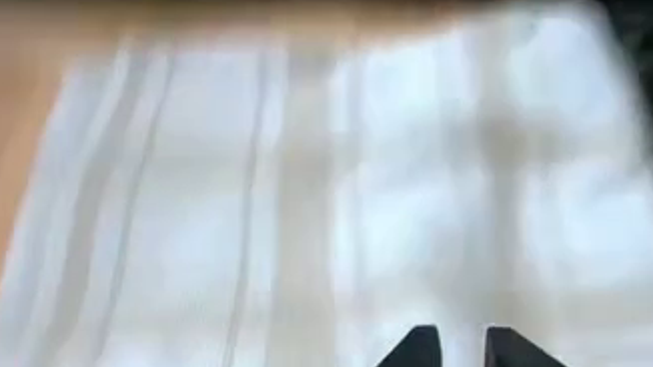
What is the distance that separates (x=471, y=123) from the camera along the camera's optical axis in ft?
0.94

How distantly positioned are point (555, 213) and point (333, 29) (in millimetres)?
150

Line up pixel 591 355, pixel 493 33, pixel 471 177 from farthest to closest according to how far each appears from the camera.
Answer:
pixel 493 33 → pixel 471 177 → pixel 591 355

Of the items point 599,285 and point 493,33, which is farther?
point 493,33

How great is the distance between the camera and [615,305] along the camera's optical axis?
21.9 cm

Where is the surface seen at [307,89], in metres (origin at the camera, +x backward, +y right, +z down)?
(-0.301, -0.007, -0.042)

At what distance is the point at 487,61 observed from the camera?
32.0cm

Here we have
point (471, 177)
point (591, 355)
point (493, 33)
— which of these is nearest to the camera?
point (591, 355)

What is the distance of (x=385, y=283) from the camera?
0.23 metres

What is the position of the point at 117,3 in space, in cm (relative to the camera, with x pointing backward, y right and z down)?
(-34.4, -10.2, -8.8)

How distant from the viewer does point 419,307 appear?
21.9cm

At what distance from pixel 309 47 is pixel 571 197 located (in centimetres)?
14.6

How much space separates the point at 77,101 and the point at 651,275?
0.24 m

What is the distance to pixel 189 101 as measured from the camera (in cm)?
29.4

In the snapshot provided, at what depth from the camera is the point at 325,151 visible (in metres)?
0.27

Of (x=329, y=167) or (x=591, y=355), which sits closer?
(x=591, y=355)

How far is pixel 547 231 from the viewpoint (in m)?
0.24

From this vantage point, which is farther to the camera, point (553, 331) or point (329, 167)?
point (329, 167)

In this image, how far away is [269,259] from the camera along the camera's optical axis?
0.767 feet

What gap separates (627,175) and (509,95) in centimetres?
6.7

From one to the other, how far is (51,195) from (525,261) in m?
0.18

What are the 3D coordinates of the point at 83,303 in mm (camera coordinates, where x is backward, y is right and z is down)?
(-221, -79, 40)

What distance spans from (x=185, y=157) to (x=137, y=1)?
0.12m
